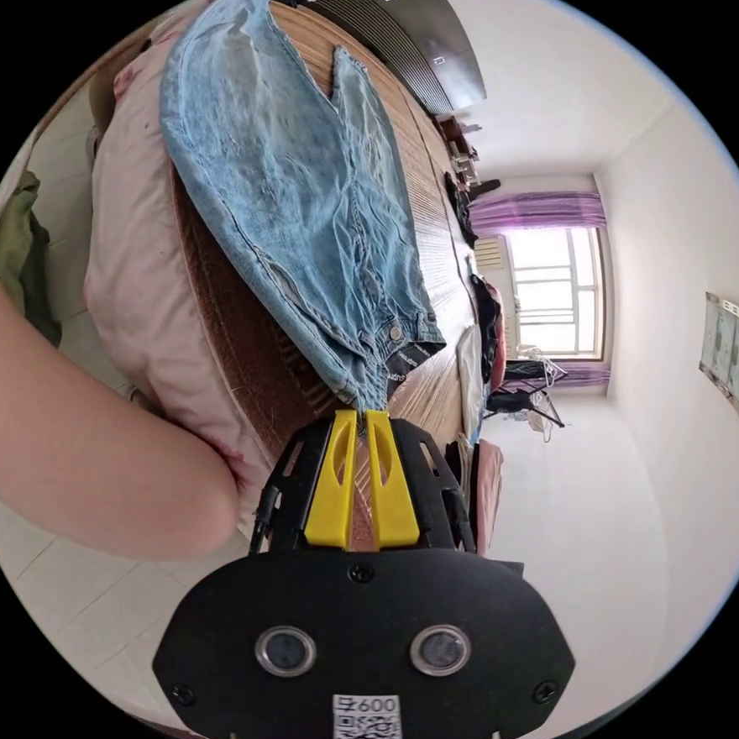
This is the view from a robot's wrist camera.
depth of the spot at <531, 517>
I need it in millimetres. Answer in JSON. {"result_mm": 2474}
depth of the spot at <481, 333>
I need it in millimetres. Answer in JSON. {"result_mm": 1594}
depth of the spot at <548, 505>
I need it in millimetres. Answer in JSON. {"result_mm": 2510}
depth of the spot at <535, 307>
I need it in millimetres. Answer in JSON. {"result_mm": 4604}
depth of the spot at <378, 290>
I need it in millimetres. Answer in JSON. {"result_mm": 463}
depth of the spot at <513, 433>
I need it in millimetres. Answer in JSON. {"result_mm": 3946}
